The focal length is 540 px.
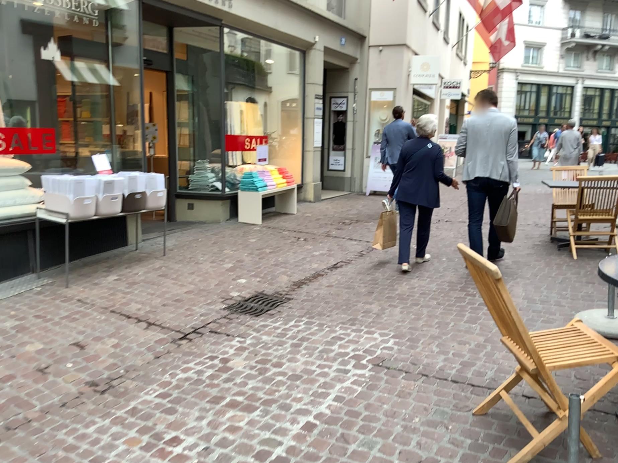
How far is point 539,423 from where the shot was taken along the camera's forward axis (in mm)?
2576

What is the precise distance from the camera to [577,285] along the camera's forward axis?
182 inches

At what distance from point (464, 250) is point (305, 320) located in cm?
200

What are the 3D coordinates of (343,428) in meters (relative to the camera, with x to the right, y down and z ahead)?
(0.17, 0.97, 2.64)

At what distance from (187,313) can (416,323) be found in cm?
184

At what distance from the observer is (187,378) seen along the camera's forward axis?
3.29 meters

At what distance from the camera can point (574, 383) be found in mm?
2217

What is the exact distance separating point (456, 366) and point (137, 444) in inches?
73.0

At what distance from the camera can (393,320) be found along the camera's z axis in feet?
13.3

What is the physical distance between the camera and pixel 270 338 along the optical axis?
3.84 meters

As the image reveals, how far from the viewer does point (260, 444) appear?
2553 millimetres

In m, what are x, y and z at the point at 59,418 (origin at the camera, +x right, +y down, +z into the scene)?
(-1.35, 1.02, 2.89)

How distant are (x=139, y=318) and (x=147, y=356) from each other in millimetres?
749

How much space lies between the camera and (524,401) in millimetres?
2754

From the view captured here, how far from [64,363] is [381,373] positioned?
208 cm

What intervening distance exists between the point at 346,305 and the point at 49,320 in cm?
239

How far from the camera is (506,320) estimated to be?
7.89ft

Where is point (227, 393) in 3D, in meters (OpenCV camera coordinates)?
(-0.47, 0.93, 3.07)
